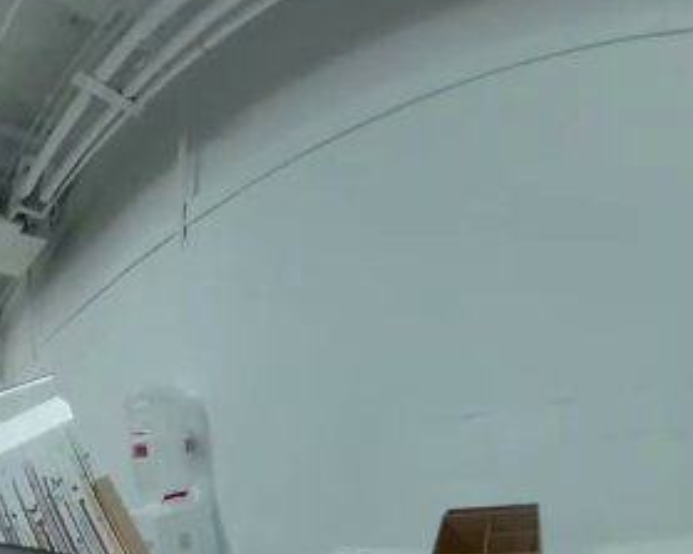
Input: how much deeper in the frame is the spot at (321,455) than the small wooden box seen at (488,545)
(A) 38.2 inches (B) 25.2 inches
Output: B
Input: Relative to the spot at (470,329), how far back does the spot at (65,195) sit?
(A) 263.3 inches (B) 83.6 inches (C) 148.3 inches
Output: B
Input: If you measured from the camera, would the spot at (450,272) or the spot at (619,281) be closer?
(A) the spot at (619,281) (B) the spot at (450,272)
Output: A
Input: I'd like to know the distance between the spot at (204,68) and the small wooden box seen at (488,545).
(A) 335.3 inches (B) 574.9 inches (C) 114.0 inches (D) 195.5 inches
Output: C
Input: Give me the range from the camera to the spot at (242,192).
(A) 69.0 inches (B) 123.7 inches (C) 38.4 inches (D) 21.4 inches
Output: A
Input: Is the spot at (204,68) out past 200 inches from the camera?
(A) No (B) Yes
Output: A
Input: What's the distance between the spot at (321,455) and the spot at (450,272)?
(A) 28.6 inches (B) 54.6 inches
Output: A
